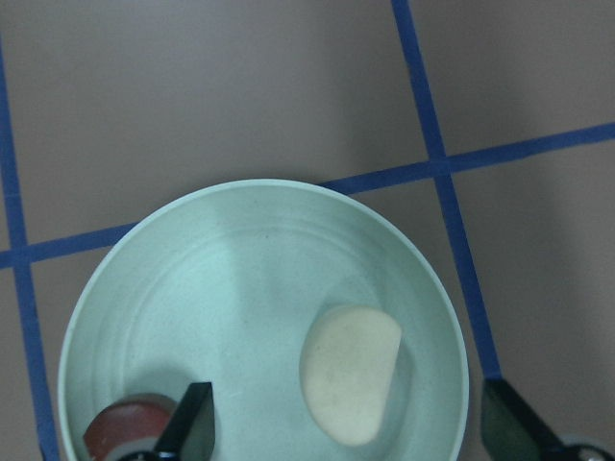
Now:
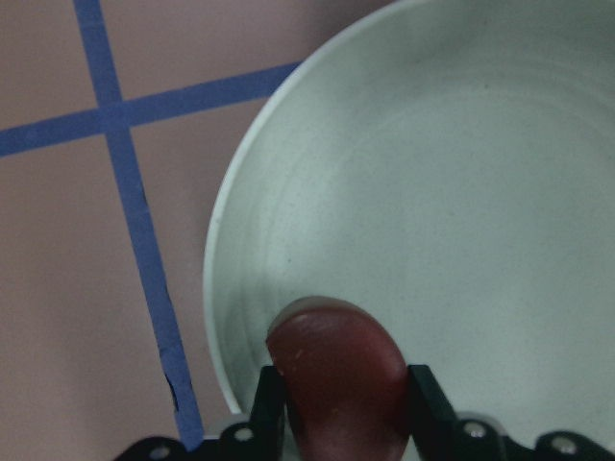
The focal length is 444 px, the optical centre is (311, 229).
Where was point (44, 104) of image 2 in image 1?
out of view
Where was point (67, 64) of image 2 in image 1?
out of view
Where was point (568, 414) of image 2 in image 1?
out of view
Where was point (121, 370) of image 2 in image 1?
out of view
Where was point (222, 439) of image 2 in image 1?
on the gripper
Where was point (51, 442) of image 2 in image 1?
out of view
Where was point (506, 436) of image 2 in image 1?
on the gripper
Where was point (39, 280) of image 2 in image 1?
out of view
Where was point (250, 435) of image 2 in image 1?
on the gripper
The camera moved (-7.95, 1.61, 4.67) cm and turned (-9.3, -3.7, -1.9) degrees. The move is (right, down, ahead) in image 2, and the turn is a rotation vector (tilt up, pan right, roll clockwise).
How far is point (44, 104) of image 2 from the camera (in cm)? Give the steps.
Same point in image 1: out of view, so can't triangulate
Depth by eye ≈ 16.9 cm
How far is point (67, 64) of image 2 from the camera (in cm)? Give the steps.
Same point in image 1: out of view, so can't triangulate
Depth by eye ≈ 16.7 cm
